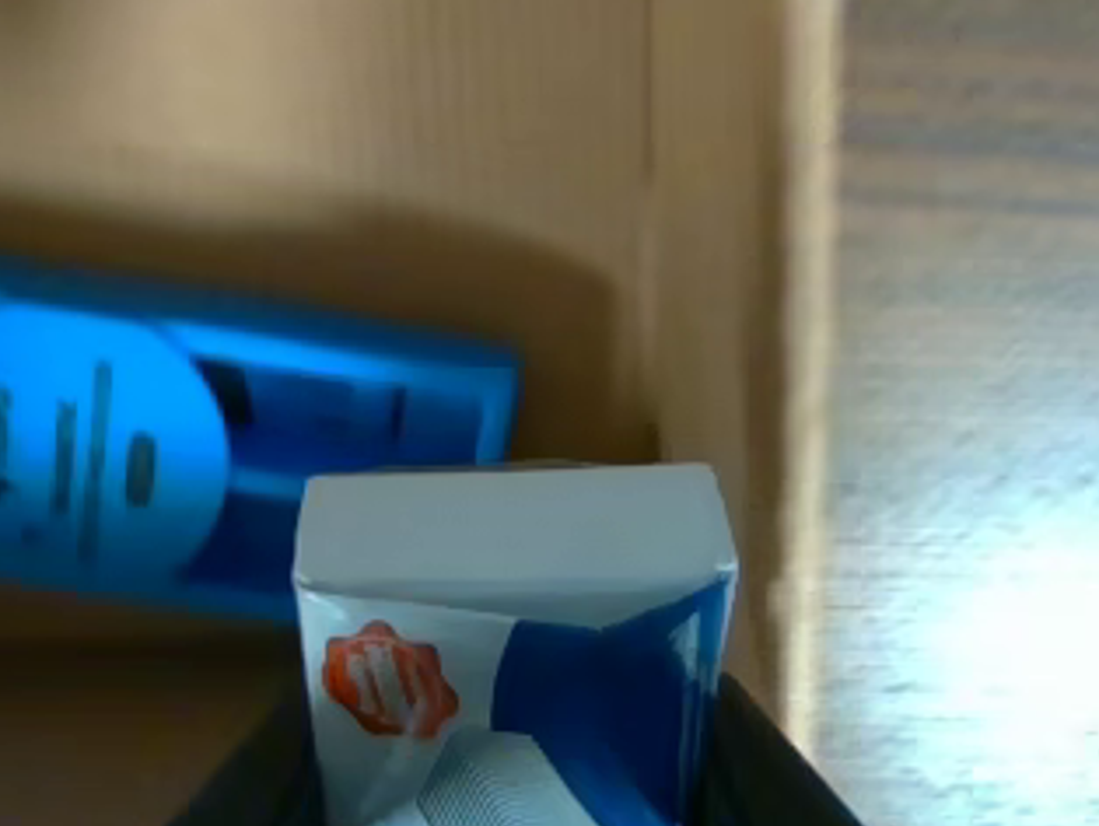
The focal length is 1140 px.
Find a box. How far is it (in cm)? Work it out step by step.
Position in the image: (512, 593)
Opposite edges: (309, 710), (708, 710)
Size in pixels = 708 - 309 = 399 px
Physical size ≈ 2.7 cm
Distance = focal length · physical size / size in pixels = 1140 · 2.7 / 399 = 7.7 cm
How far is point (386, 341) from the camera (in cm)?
19.1
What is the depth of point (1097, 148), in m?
0.201
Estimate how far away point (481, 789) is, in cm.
7.7
